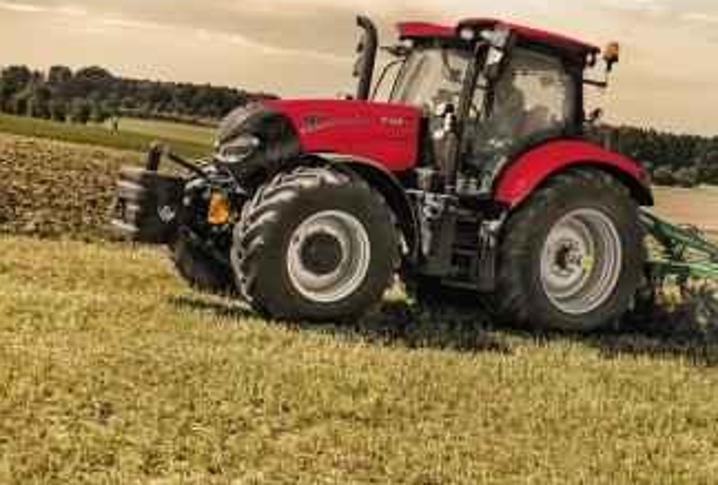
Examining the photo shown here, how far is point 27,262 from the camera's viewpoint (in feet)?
46.9

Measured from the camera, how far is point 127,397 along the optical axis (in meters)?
8.38

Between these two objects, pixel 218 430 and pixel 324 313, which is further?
pixel 324 313

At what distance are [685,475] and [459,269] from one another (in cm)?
441

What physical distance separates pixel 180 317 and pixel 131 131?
1868 inches

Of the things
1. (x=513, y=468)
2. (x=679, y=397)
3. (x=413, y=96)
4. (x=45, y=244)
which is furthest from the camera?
(x=45, y=244)

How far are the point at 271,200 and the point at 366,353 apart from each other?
148cm

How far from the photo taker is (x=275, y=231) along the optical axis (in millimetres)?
10742

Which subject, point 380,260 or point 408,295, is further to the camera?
point 408,295

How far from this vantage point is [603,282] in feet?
40.6

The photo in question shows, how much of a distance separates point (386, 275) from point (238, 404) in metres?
2.90

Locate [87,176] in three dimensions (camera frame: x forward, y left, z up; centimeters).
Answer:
(2760, 564, 139)

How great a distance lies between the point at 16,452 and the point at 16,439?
0.86 feet

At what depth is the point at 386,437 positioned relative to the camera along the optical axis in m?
7.97

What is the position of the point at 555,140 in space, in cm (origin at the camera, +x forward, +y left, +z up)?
(1222, -186, 97)

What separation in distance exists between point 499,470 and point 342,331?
3.74m

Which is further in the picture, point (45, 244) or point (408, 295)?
point (45, 244)

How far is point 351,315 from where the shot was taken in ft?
36.6

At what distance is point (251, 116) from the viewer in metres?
11.5

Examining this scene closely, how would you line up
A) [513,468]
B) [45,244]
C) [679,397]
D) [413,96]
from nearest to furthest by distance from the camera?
1. [513,468]
2. [679,397]
3. [413,96]
4. [45,244]

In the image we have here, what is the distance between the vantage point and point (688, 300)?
45.4ft

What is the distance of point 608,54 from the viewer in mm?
11920

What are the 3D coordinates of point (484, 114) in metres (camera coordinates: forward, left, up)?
(11.90, -1.15, 1.18)
